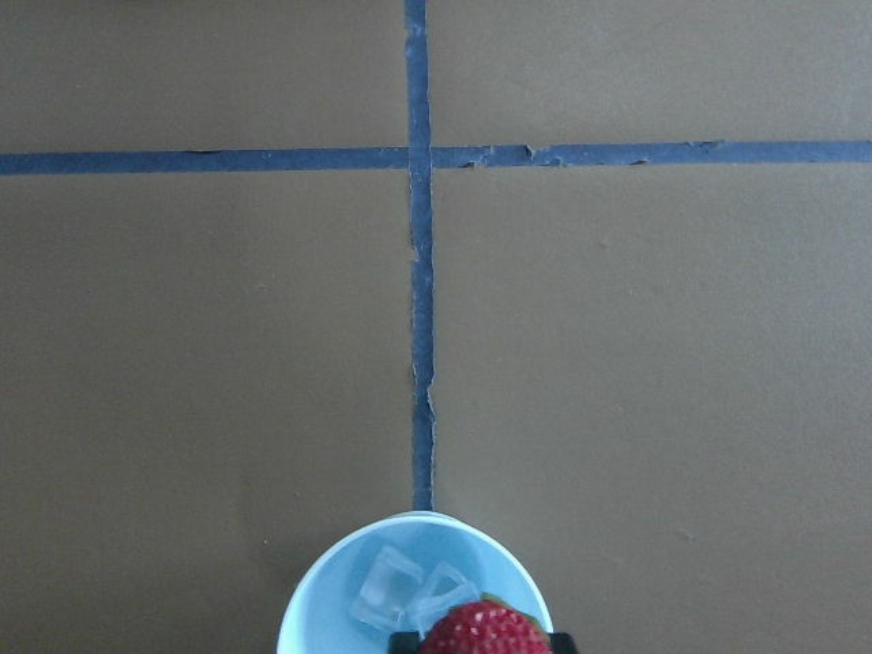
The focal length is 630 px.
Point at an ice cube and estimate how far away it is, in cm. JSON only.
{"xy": [395, 578], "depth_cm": 24.3}
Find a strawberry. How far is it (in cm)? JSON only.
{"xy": [485, 626], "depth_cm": 14.3}
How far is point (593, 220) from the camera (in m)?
0.278
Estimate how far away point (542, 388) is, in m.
0.268
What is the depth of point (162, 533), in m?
0.259
